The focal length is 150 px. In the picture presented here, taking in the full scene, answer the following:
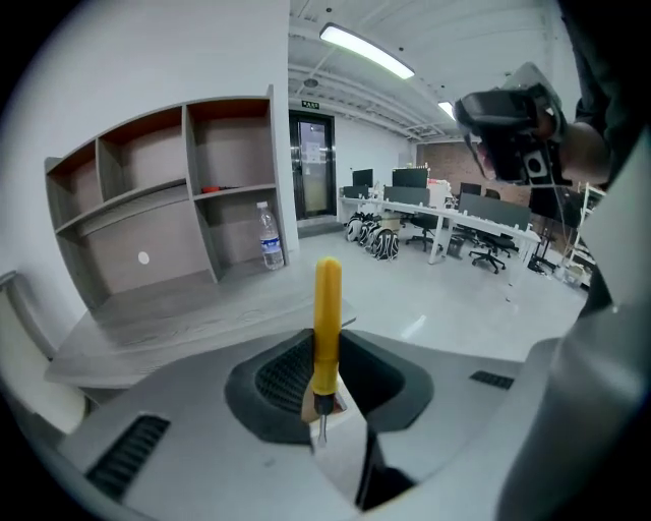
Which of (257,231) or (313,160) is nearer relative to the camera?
(257,231)

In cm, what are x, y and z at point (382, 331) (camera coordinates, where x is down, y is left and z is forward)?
(56.0, -43.4, 108.5)

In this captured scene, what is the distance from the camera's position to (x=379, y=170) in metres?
3.749

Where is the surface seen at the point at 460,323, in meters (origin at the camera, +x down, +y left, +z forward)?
(0.559, -1.159, 1.028)

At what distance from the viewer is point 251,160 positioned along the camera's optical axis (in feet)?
1.417

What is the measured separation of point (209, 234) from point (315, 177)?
3.246m

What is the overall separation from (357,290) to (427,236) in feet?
7.348

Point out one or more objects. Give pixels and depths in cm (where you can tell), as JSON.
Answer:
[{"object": "screwdriver", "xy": [328, 325], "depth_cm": 9.7}, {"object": "water bottle", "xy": [270, 236]}]

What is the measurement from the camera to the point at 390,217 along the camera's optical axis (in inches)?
101.60

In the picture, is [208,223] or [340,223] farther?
[340,223]

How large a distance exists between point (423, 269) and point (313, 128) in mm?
3408

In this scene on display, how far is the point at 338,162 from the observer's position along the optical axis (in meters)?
3.182

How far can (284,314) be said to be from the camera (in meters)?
0.284

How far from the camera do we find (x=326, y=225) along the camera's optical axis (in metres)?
3.477

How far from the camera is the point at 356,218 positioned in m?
3.150

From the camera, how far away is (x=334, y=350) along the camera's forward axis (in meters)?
0.095

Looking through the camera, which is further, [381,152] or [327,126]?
[381,152]

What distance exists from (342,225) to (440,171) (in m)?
3.579
